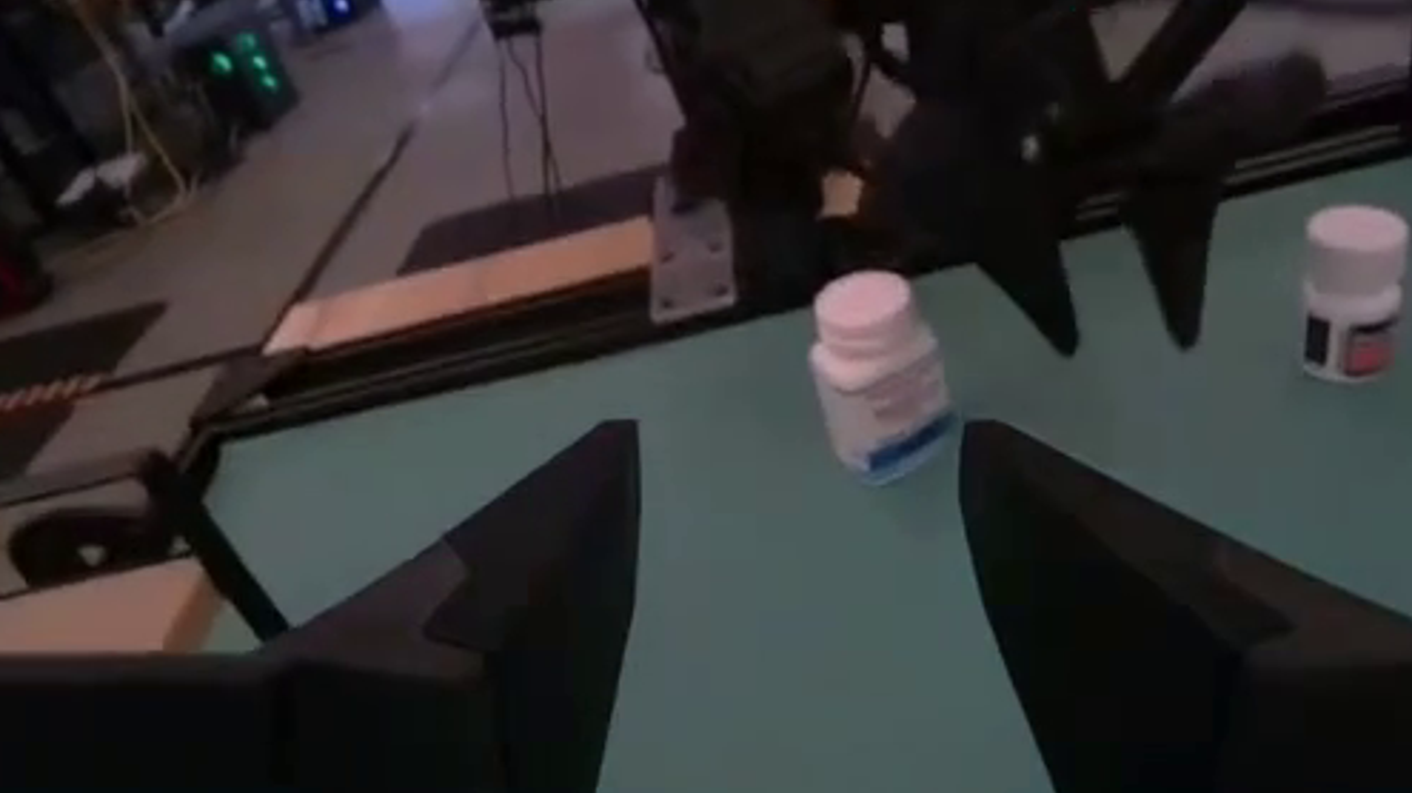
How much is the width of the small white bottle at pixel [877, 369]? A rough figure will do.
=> My estimate is 5 centimetres.
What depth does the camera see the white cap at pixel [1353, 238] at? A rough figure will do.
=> The white cap at pixel [1353, 238] sits about 35 centimetres away.
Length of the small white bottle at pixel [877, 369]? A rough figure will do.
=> Probably 9 centimetres.
